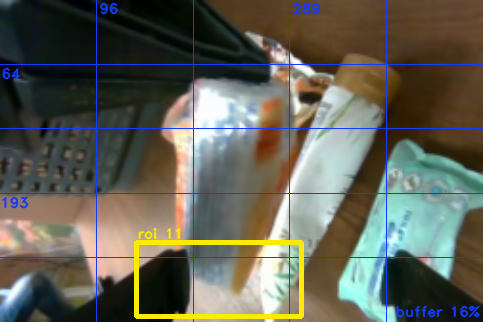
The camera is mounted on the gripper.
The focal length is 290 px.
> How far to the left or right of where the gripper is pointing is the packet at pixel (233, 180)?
left 1.5 cm
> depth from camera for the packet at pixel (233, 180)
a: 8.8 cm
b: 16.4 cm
a
